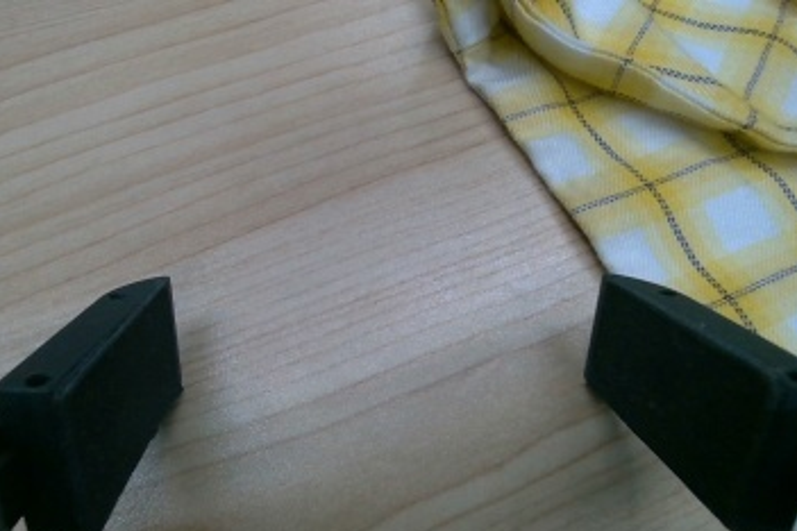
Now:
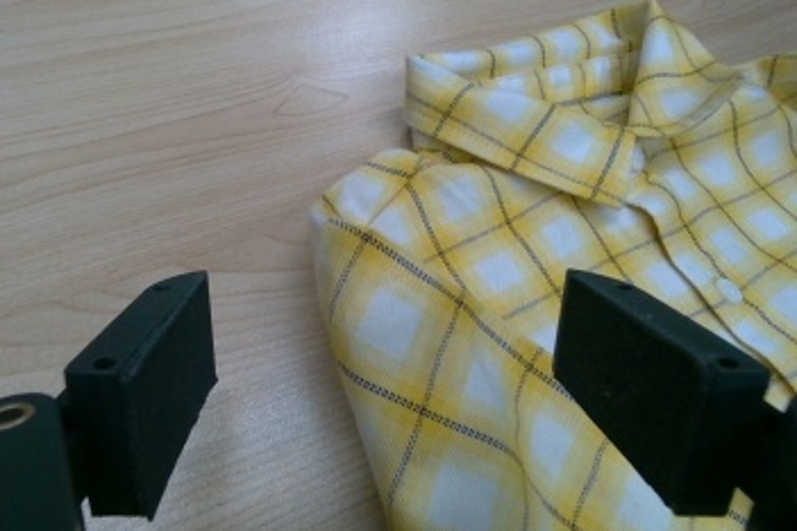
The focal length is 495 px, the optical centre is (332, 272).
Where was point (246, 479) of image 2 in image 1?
out of view
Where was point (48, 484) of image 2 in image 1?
on the gripper
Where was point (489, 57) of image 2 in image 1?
out of view
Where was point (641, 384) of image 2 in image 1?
on the gripper
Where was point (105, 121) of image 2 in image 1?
out of view
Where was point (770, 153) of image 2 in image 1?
out of view
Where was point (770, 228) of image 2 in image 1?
out of view
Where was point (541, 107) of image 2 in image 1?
out of view
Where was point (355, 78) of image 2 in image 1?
out of view
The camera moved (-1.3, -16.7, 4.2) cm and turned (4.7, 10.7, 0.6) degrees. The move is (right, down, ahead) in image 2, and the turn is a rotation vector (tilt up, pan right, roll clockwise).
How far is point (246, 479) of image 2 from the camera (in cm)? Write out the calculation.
In image 1: out of view, so can't triangulate
Depth by eye ≈ 12.9 cm
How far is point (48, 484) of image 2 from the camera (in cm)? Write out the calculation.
In image 1: it moves with the camera, so can't triangulate
Depth by eye ≈ 5.2 cm
